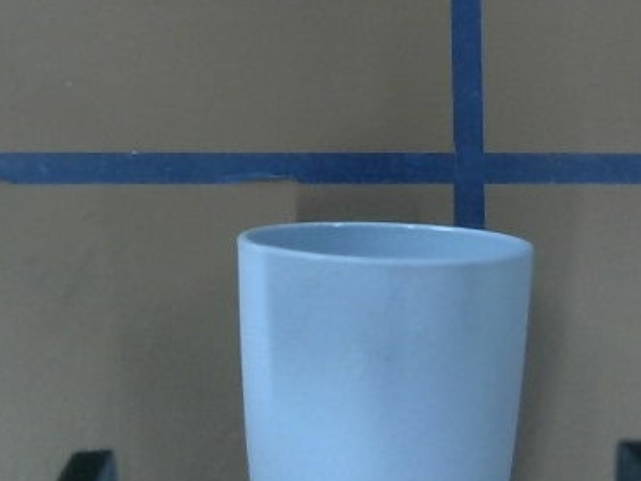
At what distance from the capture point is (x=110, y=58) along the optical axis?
24.8 cm

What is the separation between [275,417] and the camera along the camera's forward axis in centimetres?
20.2

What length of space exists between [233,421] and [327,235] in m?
0.064

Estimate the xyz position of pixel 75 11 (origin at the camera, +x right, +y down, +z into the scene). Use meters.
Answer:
(-0.077, -0.072, 0.246)

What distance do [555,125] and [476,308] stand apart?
0.093 m

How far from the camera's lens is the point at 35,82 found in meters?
0.246

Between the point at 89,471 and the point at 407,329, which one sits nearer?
the point at 89,471

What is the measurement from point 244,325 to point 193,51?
9.1cm

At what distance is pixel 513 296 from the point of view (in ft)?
0.675

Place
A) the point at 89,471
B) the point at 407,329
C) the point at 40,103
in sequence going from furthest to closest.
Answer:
the point at 40,103 → the point at 407,329 → the point at 89,471

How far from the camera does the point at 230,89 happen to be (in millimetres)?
251

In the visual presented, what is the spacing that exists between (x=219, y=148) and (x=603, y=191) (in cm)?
12.3

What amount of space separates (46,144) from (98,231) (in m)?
0.032

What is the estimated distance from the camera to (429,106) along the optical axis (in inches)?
10.07

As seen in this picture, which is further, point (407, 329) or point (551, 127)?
point (551, 127)

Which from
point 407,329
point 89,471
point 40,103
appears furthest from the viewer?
point 40,103

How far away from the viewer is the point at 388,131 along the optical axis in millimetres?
255

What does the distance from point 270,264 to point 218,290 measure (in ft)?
0.193

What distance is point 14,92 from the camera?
0.806 feet

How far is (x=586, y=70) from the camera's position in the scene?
0.259 metres

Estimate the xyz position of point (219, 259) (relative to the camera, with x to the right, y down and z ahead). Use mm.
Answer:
(-31, 6, 252)

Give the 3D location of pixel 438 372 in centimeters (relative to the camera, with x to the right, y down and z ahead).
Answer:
(2.7, 3.0, 19.0)

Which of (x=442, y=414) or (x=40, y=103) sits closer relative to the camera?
(x=442, y=414)
